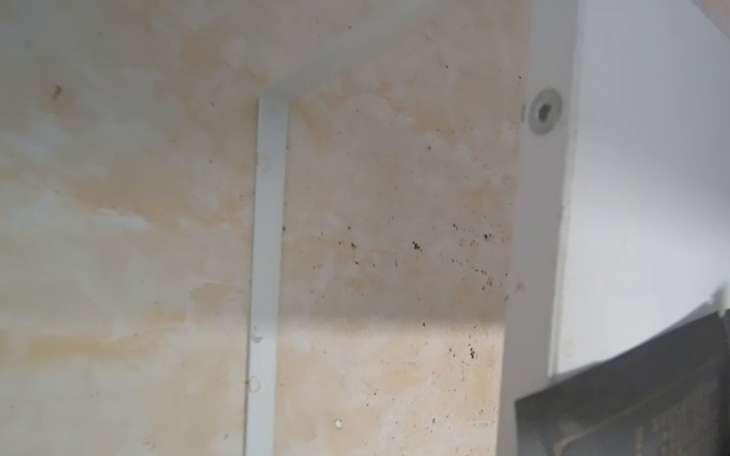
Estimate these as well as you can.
Checking: how far is the surface at 462,438 from the surface at 562,162 in centimeters? Answer in a sentence.
=> The direct distance between the surface at 462,438 and the surface at 562,162 works out to 22.9 cm.
between the surface at 352,268 and the surface at 548,28 which is further from camera
Answer in a sentence.
=> Comparing the surface at 352,268 with the surface at 548,28, the object at greater depth is the surface at 352,268.
Work out how far the surface at 414,114 is from the camera's viewpoint. Use centimeters. Answer in a sentence.
=> The z-distance from the camera to the surface at 414,114 is 26.7 cm.
